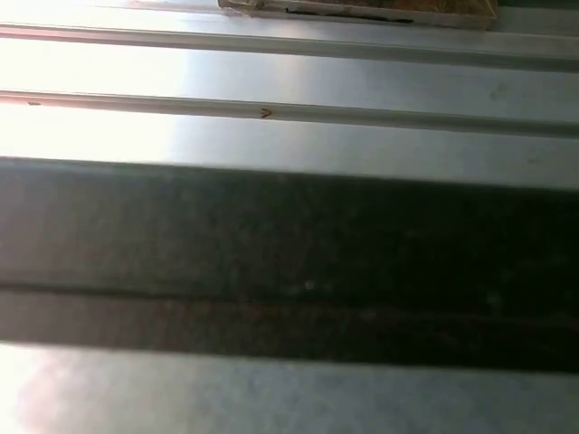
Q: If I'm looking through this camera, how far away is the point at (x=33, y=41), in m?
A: about 0.207 m
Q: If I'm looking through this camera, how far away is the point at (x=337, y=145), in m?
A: about 0.203 m
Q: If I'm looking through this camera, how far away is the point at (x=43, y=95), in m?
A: about 0.203 m
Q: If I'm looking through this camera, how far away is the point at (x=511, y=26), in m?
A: about 0.209 m
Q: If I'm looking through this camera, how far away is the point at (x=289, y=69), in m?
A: about 0.206 m
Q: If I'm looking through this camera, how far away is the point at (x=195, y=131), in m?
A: about 0.203 m
